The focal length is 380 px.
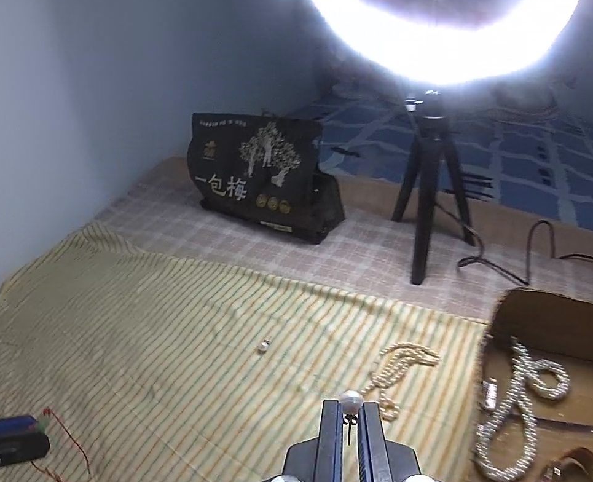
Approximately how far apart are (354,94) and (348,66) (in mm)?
100

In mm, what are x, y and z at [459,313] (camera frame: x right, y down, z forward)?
(160, 68, 343)

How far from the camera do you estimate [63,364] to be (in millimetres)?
341

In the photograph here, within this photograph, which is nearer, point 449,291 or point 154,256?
point 449,291

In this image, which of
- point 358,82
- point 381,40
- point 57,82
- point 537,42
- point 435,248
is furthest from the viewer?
point 358,82

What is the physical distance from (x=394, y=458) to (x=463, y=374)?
0.236 m

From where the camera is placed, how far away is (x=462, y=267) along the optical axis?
0.404 meters

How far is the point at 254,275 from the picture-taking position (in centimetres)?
41.9

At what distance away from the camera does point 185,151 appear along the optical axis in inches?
31.05

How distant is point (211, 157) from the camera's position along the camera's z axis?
0.529 m

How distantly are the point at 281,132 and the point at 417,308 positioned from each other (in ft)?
0.845

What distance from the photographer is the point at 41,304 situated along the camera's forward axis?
42.8 centimetres

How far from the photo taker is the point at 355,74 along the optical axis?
3.607 feet

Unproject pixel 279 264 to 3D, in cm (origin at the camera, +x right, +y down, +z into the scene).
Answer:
(-2.0, 2.7, 43.8)

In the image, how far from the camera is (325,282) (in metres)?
0.402

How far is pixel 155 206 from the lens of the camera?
1.995 ft

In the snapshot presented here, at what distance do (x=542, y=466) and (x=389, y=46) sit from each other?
0.385 meters

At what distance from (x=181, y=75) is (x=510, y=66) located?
64.3cm

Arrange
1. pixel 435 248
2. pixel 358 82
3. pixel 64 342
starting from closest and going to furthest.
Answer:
pixel 64 342 < pixel 435 248 < pixel 358 82

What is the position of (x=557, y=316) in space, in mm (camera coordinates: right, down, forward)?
(222, 57, 263)

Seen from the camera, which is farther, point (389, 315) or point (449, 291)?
point (449, 291)

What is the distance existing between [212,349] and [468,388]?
0.234 metres
